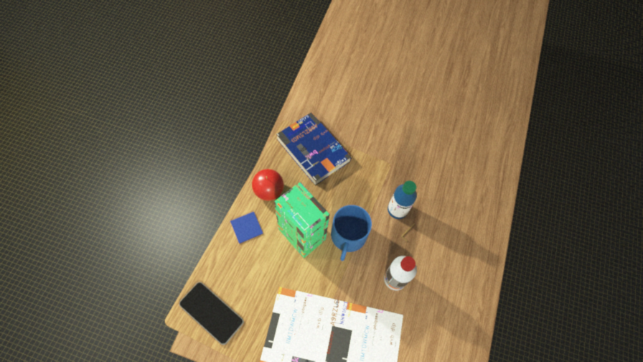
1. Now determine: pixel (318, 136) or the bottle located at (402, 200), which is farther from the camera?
Pixel (318, 136).
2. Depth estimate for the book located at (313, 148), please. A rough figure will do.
118 centimeters.
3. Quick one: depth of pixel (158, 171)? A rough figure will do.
190 centimeters.
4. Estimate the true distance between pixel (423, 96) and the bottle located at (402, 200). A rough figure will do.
41 centimeters.
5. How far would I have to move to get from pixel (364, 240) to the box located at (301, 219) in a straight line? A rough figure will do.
19 centimeters.
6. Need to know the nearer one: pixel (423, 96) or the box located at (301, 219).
The box located at (301, 219).
